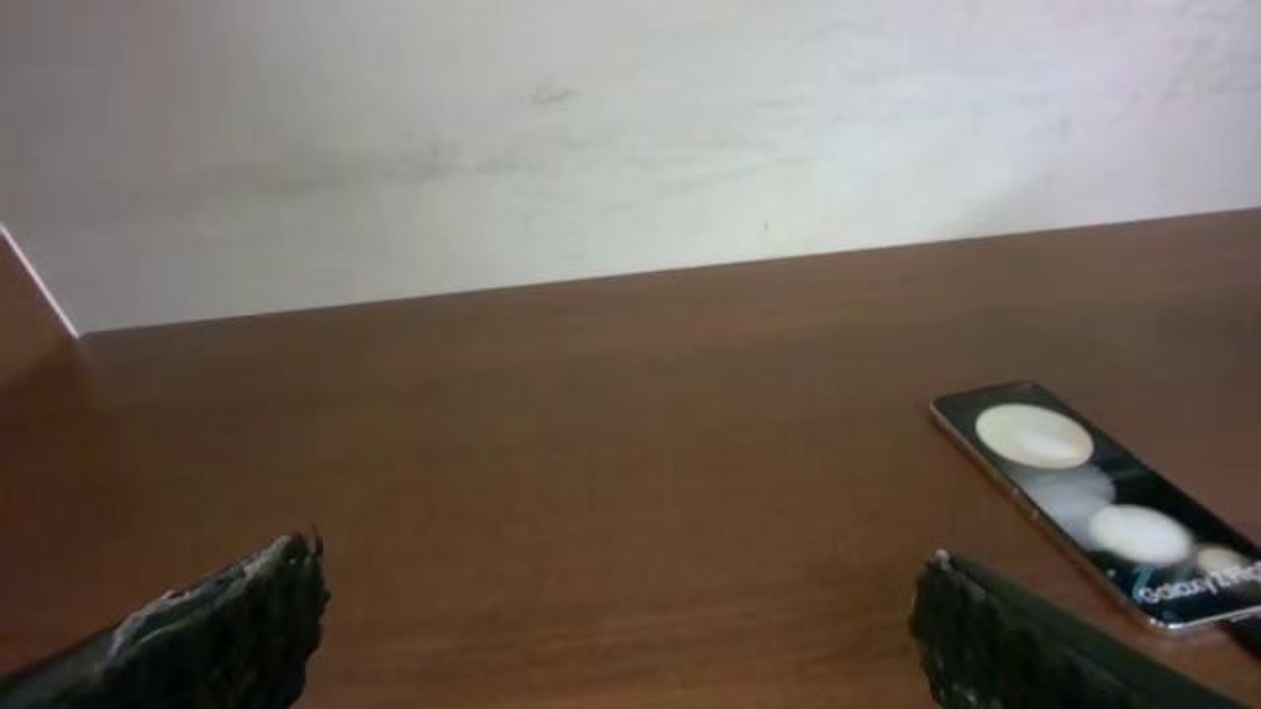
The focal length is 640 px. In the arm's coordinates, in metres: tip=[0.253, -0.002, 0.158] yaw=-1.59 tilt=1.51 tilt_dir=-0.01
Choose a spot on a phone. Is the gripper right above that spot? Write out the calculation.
Phone: pixel (1153, 544)
Where the gripper would land: below the image
Offset right in the image ≈ 0.219 m
Offset up in the image ≈ 0.141 m
Image right, in the arm's axes = (cos(yaw), sin(yaw)) = (cos(-1.59), sin(-1.59)) = (-0.019, -1.000)
Image up, in the arm's axes = (-sin(yaw), cos(yaw)) = (1.000, -0.019)
Move = offset right × image right + offset up × image up = 0.219 × (-0.019, -1.000) + 0.141 × (1.000, -0.019) = (0.137, -0.222) m
Target = tip + move = (0.253, -0.002) + (0.137, -0.222) = (0.390, -0.224) m
Length of the move = √(0.137² + (-0.222)²) = 0.261 m
Lined up (within 0.02 m)? 0.261 ≥ 0.02, so no
